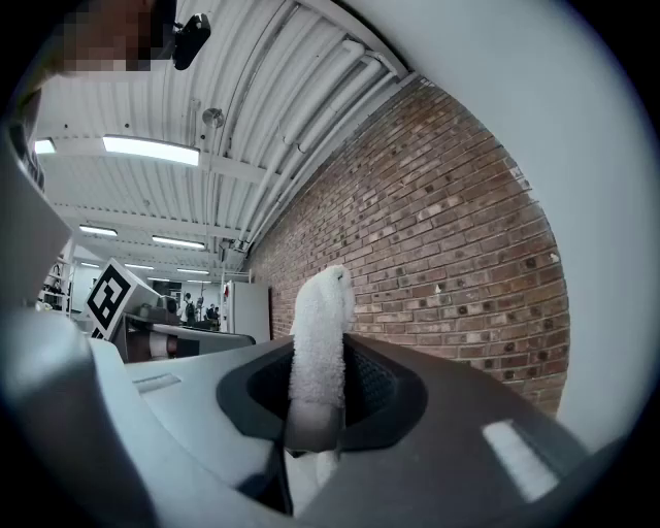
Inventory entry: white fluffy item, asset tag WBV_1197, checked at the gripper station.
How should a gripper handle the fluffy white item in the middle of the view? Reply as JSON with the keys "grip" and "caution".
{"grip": "pinch it gently but firmly enough that it doesn't slip", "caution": "it looks soft and may bend or sag, so move it slowly and keep it from snagging"}

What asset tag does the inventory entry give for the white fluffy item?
WBV_1197

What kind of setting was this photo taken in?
It was taken indoors, in a large workshop-like or lab-like room with a white ceiling, exposed pipes and bright strip lights.

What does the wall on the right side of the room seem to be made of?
It seems to be made of reddish-brown bricks.

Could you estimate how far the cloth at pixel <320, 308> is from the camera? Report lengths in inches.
3.8 inches

